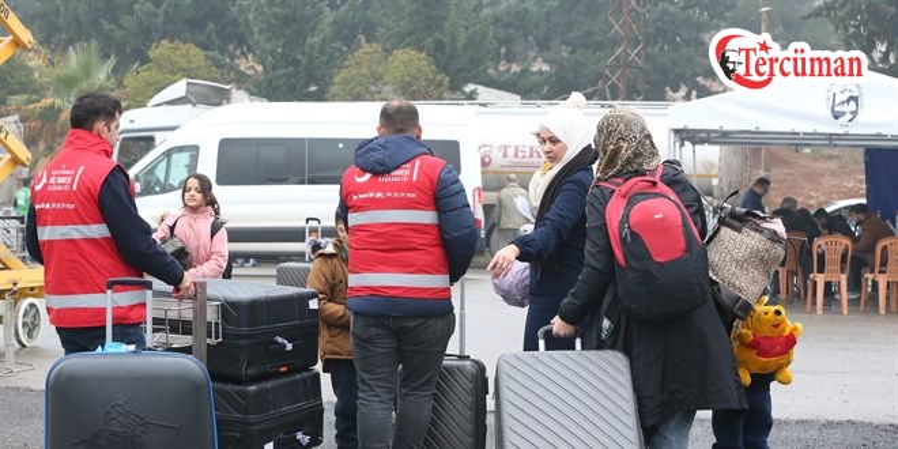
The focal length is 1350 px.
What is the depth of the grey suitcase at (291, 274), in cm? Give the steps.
Edges: (275, 272), (310, 272)
Actual size ≈ 21.1 cm
Apparent size = 310 - 275 = 35 px
Depth = focal length * actual size / apparent size = 1350 * 21.1 / 35 = 813.9 cm
